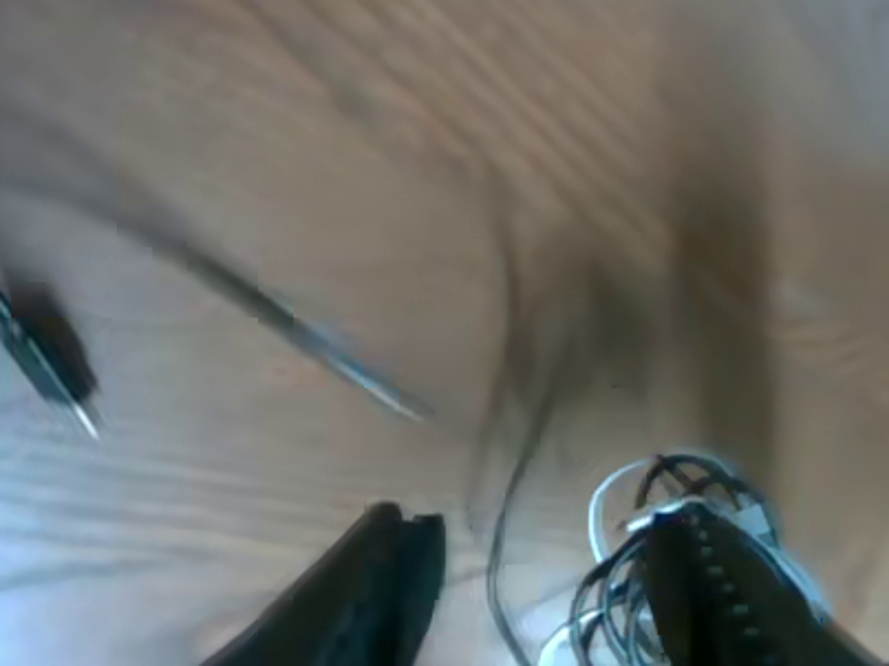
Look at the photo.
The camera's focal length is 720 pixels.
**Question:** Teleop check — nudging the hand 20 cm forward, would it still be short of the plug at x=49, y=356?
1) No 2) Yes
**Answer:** 1) No

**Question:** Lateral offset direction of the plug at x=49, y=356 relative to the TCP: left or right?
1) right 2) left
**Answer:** 2) left

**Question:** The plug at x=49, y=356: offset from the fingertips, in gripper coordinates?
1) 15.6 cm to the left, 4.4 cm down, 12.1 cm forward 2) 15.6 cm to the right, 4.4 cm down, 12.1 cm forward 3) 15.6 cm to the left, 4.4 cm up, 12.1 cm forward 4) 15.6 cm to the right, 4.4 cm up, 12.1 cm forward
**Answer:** 1) 15.6 cm to the left, 4.4 cm down, 12.1 cm forward

